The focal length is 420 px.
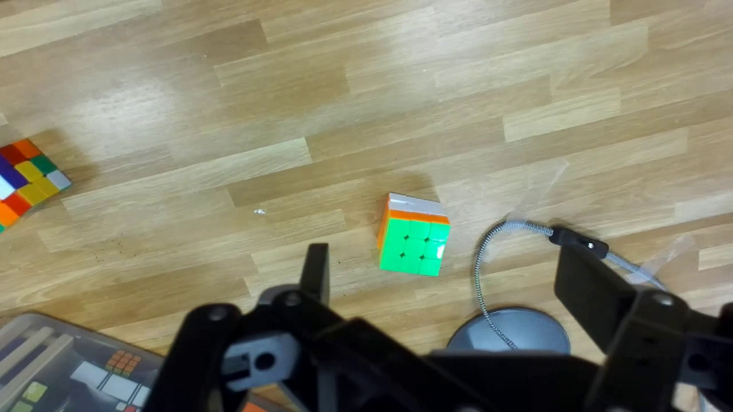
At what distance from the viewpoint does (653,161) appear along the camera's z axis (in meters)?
0.403

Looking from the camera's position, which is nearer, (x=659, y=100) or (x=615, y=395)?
(x=615, y=395)

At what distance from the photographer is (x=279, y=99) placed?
375 mm

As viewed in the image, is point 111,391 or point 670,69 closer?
point 670,69

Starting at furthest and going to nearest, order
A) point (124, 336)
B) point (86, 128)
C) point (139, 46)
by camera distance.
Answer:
point (124, 336)
point (86, 128)
point (139, 46)

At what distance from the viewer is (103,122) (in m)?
0.380

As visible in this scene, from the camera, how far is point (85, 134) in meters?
0.385

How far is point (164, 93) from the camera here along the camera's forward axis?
37.1 cm

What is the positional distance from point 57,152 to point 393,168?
31.3 cm

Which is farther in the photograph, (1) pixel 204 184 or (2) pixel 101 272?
(2) pixel 101 272

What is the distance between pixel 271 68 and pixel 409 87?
121mm

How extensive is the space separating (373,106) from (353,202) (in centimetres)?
9.7

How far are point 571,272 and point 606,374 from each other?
0.077 metres

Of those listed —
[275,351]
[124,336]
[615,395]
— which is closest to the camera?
[615,395]

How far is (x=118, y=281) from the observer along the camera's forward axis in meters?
0.448

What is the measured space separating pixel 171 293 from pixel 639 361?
46.1 centimetres

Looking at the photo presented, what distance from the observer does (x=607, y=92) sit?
0.375 m

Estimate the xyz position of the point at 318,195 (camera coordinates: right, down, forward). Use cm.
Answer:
(-4.8, -1.2, 41.4)

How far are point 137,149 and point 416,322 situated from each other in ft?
1.113

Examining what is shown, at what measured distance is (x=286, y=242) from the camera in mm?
434

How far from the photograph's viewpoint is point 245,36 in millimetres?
353

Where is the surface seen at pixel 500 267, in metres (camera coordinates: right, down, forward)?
(0.144, 0.064, 0.453)

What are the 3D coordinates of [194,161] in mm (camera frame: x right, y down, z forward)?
(-163, -44, 397)
